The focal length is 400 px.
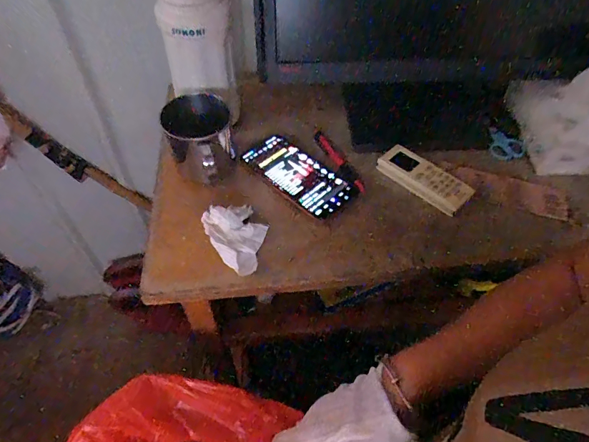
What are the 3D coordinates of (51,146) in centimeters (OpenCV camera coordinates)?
(-47.2, -14.4, 78.3)

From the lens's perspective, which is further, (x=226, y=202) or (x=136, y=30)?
(x=136, y=30)

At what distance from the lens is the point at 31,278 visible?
105.8 cm

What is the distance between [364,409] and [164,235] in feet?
0.946

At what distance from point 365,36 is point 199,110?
21.5 centimetres

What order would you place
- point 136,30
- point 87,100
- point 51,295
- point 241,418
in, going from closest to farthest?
point 241,418 → point 136,30 → point 87,100 → point 51,295

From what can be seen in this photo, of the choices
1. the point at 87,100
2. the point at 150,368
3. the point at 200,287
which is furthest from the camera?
the point at 150,368

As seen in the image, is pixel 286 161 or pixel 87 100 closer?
pixel 286 161

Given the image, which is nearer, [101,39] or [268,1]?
[268,1]

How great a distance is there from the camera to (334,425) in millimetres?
353

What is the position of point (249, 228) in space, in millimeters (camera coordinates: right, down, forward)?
(-53, 9, 472)

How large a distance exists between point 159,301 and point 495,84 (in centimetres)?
48.6

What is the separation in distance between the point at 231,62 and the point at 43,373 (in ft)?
3.458

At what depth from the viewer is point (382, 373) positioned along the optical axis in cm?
36.5

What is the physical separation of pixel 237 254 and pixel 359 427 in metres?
0.212

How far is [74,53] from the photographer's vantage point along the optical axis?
0.684m

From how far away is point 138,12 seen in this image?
2.113 ft

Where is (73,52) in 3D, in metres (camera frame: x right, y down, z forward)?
(-0.375, -0.286, 0.682)

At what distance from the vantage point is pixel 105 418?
0.428 metres

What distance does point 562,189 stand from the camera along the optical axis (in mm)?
523

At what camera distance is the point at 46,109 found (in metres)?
0.740

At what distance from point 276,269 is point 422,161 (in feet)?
0.802

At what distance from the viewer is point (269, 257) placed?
466mm
